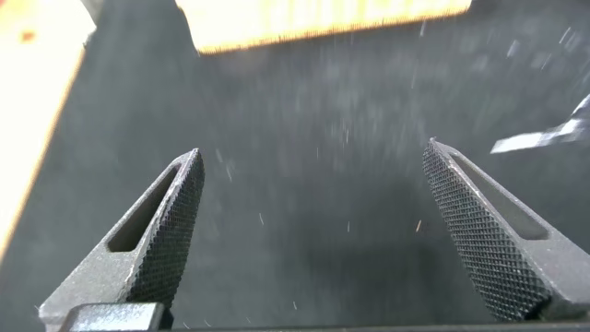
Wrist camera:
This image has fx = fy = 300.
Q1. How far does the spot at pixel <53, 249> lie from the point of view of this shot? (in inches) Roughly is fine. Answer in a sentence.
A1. In camera coordinates, the spot at pixel <53, 249> has a depth of 11 in.

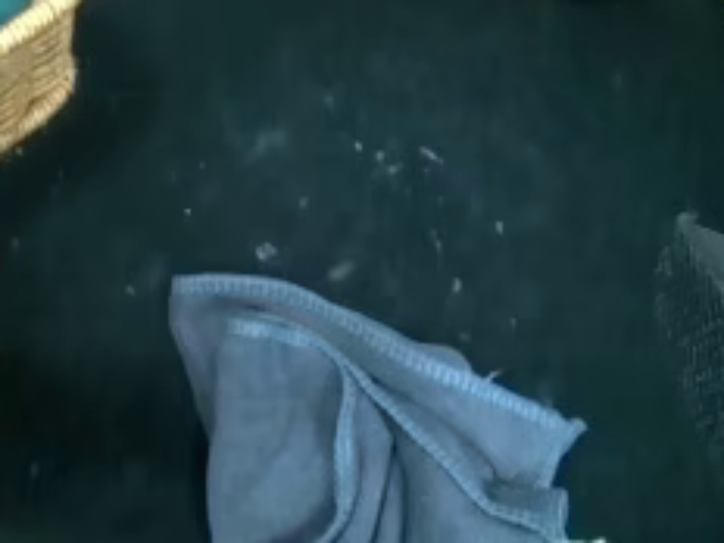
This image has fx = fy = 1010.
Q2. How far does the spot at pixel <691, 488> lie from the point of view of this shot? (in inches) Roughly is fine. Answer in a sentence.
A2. In camera coordinates, the spot at pixel <691, 488> has a depth of 16 in.

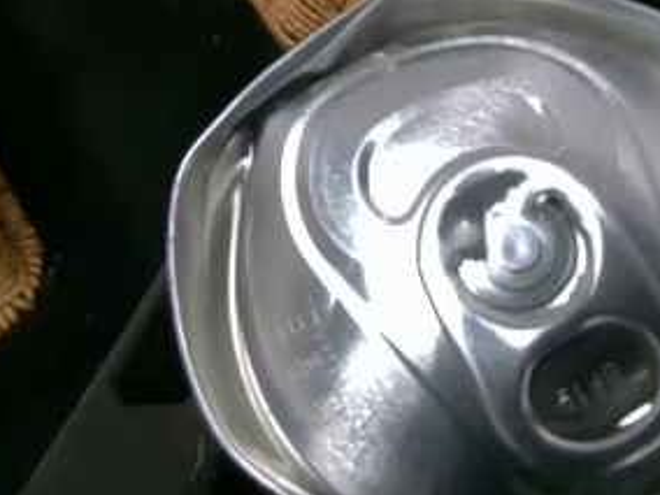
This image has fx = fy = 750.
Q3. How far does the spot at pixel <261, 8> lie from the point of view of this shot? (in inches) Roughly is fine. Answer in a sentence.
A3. In camera coordinates, the spot at pixel <261, 8> has a depth of 11 in.

